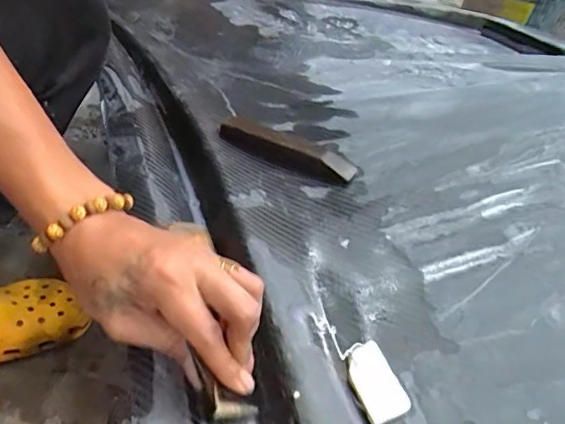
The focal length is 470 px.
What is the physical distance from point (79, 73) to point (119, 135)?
89 mm

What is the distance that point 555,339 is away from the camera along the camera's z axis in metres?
0.320

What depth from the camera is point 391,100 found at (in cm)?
52.0

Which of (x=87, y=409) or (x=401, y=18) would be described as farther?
(x=401, y=18)

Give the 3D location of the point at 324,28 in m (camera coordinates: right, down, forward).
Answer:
(0.061, -0.264, 0.673)

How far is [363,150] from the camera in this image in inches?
17.95

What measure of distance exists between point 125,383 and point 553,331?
49.4 cm

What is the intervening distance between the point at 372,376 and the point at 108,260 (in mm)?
179

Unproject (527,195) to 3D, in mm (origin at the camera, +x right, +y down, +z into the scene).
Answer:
(204, -14, 400)

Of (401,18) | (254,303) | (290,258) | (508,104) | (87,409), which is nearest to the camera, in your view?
(254,303)

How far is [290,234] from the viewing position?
0.385 metres

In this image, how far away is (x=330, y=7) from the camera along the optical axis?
752mm

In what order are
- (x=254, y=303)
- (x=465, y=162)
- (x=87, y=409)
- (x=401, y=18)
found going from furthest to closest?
(x=401, y=18) > (x=87, y=409) > (x=465, y=162) > (x=254, y=303)

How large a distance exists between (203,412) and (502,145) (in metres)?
0.349

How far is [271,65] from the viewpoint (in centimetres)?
58.5

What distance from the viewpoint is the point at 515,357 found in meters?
0.314

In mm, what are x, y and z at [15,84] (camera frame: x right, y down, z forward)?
(-184, -88, 313)

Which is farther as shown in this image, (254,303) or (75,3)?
(75,3)

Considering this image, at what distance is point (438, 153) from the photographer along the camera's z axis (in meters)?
0.441

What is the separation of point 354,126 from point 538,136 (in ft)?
0.556

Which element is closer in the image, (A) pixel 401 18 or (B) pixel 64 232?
(B) pixel 64 232

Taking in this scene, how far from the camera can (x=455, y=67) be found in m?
0.621

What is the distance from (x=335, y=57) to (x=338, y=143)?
0.196 m
